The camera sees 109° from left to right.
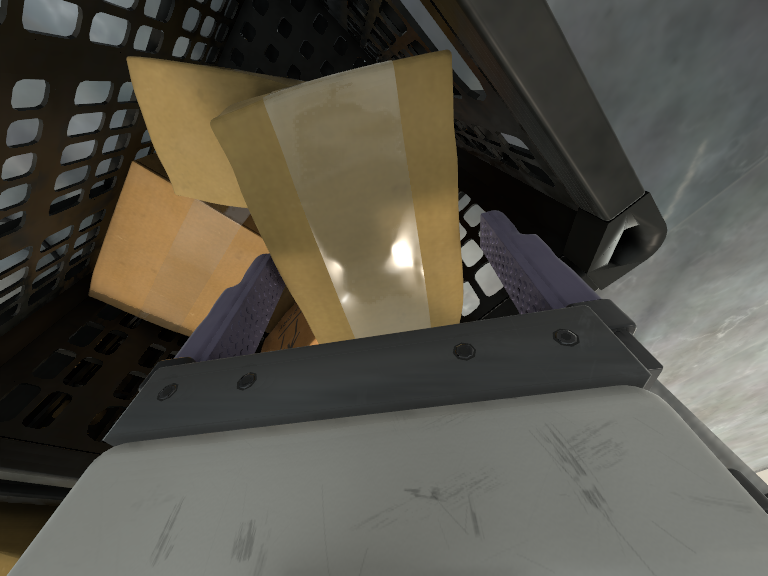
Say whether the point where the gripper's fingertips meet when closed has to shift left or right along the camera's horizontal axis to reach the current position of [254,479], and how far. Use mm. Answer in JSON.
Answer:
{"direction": "left", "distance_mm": 18}

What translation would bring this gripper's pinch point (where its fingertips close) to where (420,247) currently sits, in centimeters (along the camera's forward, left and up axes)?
(-0.6, -2.3, 0.0)

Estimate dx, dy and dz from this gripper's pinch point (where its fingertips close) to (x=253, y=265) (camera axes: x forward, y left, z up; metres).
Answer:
(-0.010, 0.063, -0.010)

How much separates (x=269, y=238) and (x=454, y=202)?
9.0 cm

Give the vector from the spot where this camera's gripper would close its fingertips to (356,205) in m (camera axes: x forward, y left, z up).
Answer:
(-0.022, 0.009, 0.017)

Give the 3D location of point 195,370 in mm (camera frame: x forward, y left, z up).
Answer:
(71, 49, -21)

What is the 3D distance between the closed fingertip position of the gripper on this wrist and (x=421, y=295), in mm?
39

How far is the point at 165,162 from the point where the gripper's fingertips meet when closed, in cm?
16.3

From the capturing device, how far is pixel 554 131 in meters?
0.111

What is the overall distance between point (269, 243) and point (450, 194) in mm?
90

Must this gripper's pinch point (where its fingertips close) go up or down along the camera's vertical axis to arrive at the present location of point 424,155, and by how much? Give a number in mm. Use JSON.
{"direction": "up", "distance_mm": 36}

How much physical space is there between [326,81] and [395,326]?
0.426 feet

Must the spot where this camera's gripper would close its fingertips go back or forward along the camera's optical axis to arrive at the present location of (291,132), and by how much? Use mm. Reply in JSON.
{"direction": "back", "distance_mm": 44}

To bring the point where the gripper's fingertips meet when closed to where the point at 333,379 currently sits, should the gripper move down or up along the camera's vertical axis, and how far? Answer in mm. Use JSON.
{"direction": "down", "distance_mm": 41}

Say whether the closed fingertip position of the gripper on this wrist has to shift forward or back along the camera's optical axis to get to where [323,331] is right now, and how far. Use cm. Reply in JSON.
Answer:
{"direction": "forward", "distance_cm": 2.0}

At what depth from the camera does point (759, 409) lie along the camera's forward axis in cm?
107.0

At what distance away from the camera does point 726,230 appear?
0.547m

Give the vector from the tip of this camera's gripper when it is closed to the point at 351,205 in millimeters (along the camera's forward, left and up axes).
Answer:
(-23, 11, 17)

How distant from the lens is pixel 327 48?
1.055 ft

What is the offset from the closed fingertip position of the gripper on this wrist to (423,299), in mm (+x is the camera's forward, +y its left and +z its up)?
(15, -28, -28)
